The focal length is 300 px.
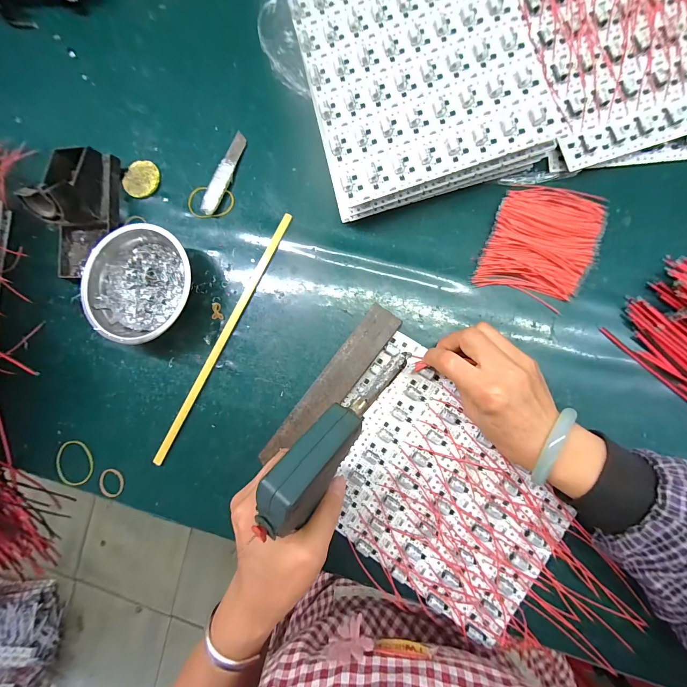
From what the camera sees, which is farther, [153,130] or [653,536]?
[153,130]

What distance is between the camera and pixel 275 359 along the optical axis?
0.336 m

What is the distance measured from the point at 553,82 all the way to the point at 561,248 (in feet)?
0.554

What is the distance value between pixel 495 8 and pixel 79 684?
2192mm

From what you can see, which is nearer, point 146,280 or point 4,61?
point 146,280

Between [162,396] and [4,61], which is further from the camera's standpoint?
[4,61]

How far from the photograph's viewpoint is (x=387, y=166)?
291mm

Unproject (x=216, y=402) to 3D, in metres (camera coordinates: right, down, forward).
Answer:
(-0.143, 0.067, 0.341)

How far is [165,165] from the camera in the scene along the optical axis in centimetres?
37.9

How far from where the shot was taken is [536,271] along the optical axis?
30.0cm

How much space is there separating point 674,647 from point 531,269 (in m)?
0.335

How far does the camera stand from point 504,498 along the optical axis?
28.9cm

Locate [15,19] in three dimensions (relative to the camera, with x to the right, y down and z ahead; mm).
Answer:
(-462, -456, 427)

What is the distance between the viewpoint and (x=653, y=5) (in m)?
0.297

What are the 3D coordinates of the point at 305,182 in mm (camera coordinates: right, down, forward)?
(-44, -185, 348)

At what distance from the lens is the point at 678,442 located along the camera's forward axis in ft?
0.910

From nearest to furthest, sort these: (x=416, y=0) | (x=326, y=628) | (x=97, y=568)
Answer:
(x=326, y=628) → (x=416, y=0) → (x=97, y=568)

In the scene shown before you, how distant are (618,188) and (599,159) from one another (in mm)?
37

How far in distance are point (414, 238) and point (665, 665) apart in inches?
16.82

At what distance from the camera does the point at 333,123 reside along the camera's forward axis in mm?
301

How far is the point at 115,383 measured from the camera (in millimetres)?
365

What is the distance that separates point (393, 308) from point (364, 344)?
5.3 cm

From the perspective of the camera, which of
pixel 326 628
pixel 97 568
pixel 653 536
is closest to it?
pixel 653 536
